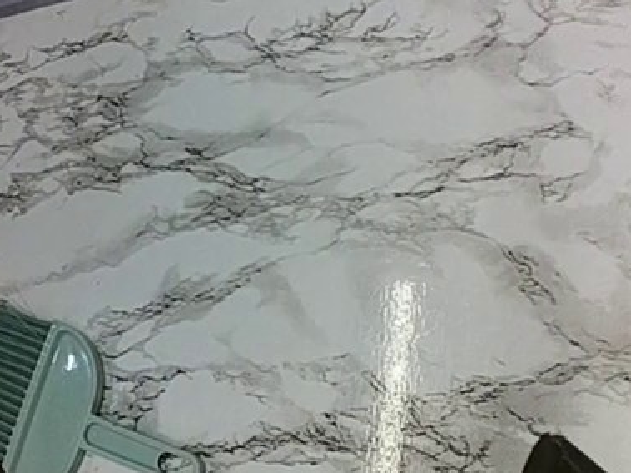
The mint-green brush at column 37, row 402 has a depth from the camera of 13.0 in.
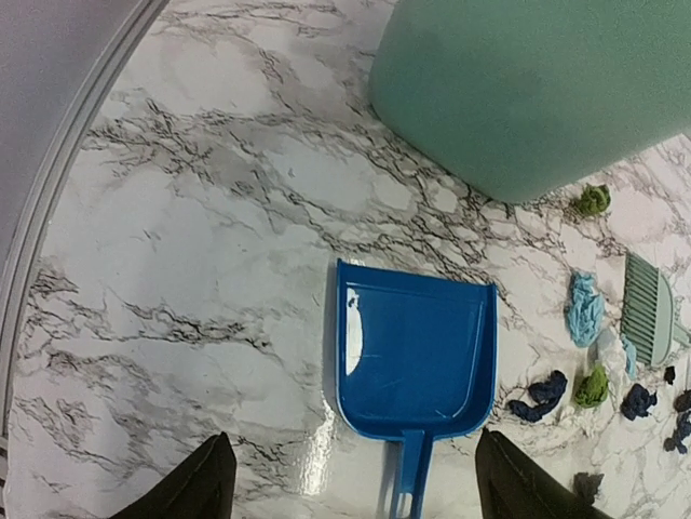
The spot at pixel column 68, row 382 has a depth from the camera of 7.4 in.
